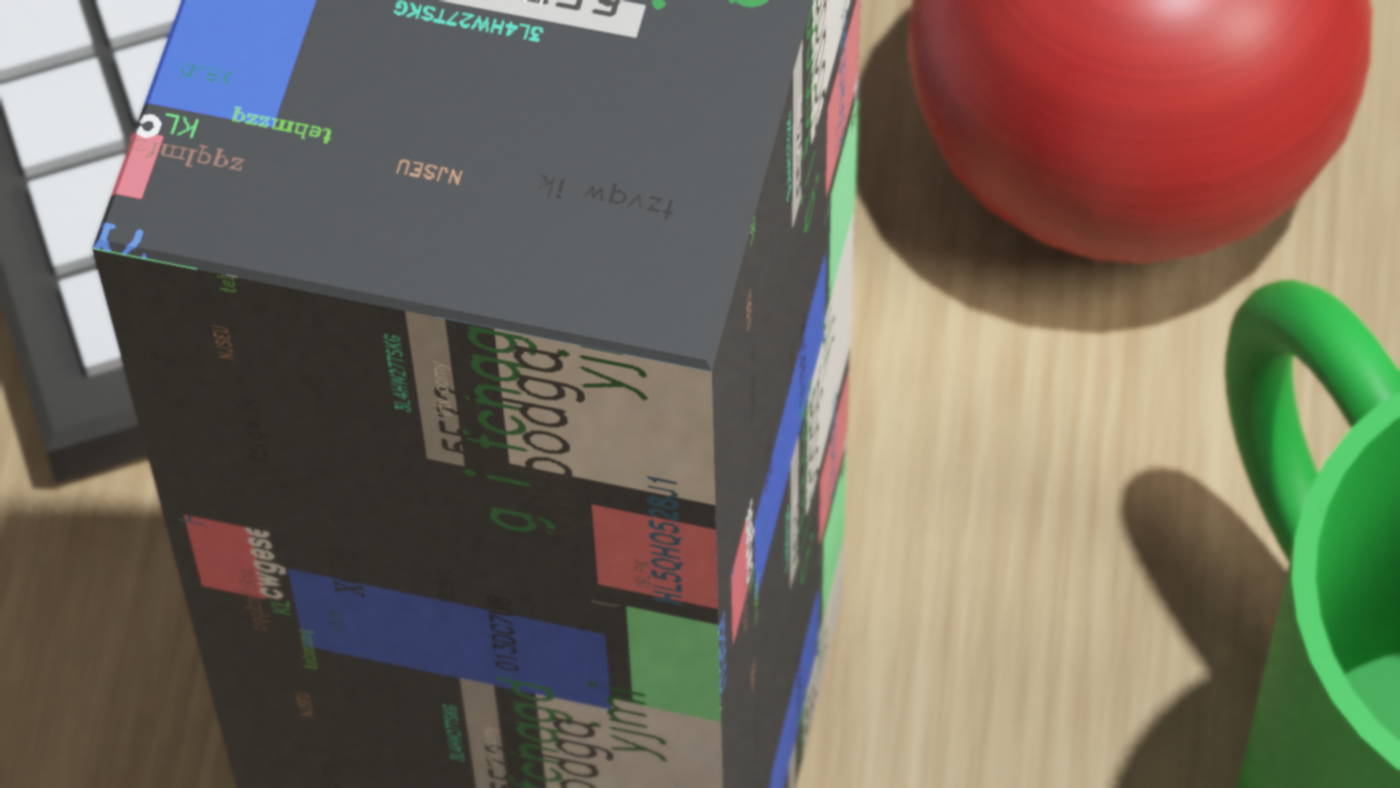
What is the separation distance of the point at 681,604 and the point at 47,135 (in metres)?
0.217

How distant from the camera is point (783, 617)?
1.835ft

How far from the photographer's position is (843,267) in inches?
21.53

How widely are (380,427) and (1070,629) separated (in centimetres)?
20.0

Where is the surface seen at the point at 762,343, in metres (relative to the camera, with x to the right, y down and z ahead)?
(0.007, -0.006, 0.475)

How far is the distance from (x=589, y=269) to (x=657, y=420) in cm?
1.8

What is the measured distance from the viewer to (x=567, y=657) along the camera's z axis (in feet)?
1.655

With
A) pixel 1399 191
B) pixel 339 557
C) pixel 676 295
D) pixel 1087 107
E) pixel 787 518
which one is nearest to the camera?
pixel 676 295

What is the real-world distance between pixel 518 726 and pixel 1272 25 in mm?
173

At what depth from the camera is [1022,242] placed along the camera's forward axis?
0.674 metres

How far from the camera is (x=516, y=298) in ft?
1.444

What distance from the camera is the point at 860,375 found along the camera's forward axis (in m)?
0.663

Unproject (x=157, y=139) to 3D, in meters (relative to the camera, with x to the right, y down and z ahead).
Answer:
(-0.057, -0.027, 0.450)

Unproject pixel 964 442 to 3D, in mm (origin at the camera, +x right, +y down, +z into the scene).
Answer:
(41, 7, 656)

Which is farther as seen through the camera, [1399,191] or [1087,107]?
[1399,191]

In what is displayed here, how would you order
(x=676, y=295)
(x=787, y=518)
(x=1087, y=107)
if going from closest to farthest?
(x=676, y=295) < (x=787, y=518) < (x=1087, y=107)

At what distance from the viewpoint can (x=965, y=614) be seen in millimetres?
642

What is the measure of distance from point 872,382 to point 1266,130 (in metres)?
0.076

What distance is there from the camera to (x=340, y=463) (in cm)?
47.4

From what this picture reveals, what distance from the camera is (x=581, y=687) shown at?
1.676 ft

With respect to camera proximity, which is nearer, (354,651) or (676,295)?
(676,295)

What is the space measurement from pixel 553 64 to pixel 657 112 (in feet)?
0.042

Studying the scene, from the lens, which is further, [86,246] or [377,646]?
[86,246]
